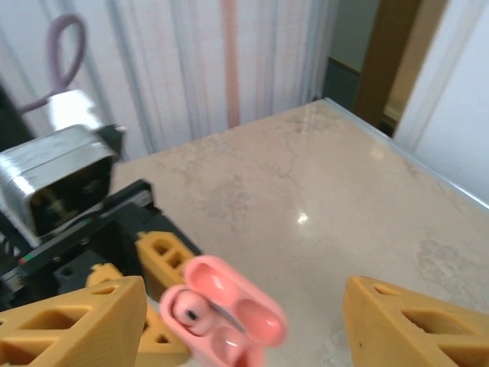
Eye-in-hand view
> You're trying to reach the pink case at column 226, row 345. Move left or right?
Confirmed: left.
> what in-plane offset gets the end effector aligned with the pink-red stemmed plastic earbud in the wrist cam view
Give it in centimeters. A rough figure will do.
Shift 3 cm to the left and 5 cm down.
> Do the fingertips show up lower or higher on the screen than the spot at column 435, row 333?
In the picture, the fingertips appear higher than the spot at column 435, row 333.
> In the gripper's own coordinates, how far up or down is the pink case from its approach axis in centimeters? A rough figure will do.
6 cm down in the wrist view.
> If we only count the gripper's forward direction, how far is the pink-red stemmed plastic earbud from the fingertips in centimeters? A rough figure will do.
Something like 3 cm.
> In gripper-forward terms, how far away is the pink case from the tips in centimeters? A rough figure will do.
The pink case is 3 cm ahead.
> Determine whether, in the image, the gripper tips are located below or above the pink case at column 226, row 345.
In the image, the gripper tips are above the pink case at column 226, row 345.
